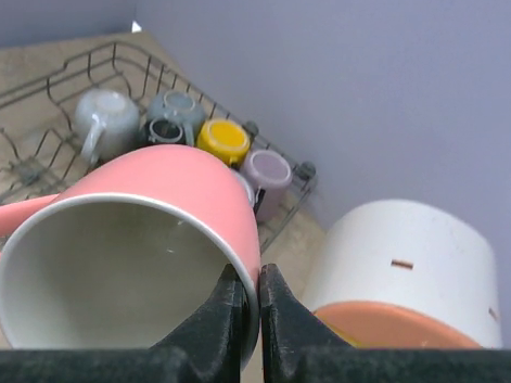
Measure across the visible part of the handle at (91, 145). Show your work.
Physical span ≈ 5.8 cm
Edge pixels: (88, 161), (96, 122)
Apparent span = √((96 - 88)² + (161 - 122)²) = 40 px
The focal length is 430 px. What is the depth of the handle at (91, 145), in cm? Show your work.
Depth = focal length · physical span / apparent span = 430 · 5.8 / 40 = 62.4 cm
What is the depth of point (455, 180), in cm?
57.3
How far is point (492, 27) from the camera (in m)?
0.475
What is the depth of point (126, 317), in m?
0.173
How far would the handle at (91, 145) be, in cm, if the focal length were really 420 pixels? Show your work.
Depth = focal length · physical span / apparent span = 420 · 5.8 / 40 = 60.9 cm
